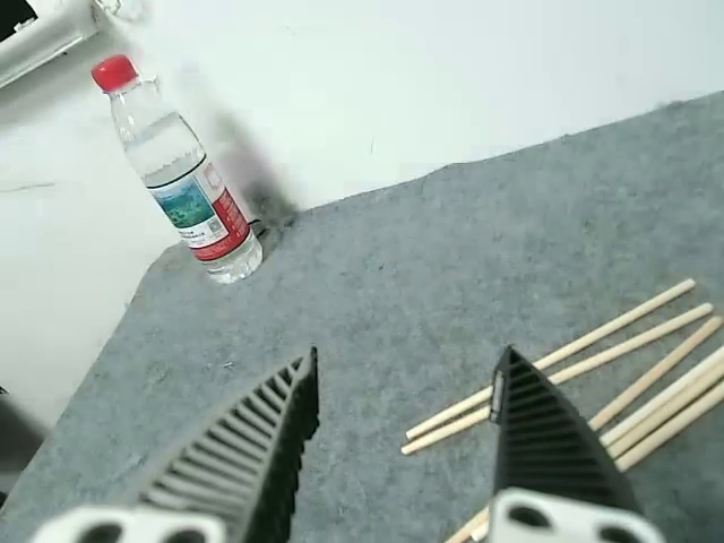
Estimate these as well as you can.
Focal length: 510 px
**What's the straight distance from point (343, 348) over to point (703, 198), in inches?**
approximately 10.6 in

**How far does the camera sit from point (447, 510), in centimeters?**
approximately 26.9 cm

